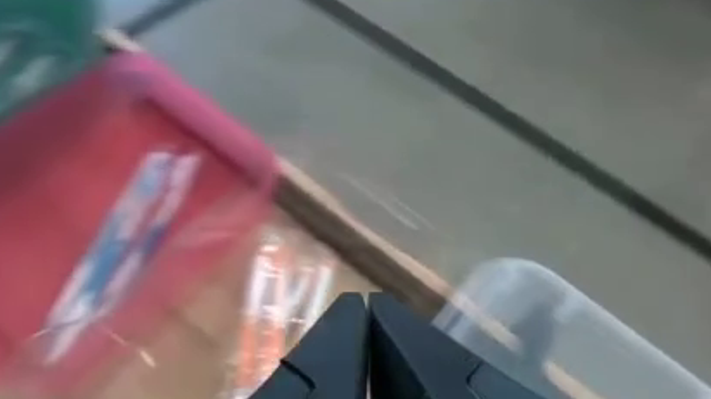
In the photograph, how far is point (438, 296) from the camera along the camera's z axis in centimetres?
45.6

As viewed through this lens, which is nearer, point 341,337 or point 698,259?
point 341,337

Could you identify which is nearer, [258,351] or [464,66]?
[258,351]

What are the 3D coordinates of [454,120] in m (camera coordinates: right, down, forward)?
(0.296, -0.240, 1.749)

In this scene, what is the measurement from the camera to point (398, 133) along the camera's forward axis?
5.537ft

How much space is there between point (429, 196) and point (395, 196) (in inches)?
3.85

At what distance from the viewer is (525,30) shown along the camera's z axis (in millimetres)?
2027

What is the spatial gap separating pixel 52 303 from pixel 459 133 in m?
1.434

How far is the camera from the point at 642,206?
1.665 meters

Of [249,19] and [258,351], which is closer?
[258,351]

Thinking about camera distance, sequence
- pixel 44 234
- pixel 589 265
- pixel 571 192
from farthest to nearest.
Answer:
pixel 571 192 → pixel 589 265 → pixel 44 234

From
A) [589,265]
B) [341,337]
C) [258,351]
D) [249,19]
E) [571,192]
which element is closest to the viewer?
[341,337]

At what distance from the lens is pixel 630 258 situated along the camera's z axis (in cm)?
156.1

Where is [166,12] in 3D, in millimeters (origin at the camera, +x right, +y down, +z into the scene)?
(-618, -609, 1836)

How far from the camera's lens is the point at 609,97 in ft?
6.242

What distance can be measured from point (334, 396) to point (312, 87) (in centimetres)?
172.0

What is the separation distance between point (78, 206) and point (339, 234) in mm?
225

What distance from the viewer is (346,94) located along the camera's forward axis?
1.746m

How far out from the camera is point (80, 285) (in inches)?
16.46

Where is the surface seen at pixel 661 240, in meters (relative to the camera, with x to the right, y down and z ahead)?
(0.851, 0.117, 1.610)

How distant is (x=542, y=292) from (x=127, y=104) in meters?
0.401

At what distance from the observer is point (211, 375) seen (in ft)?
1.350

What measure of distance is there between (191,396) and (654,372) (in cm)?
30.1
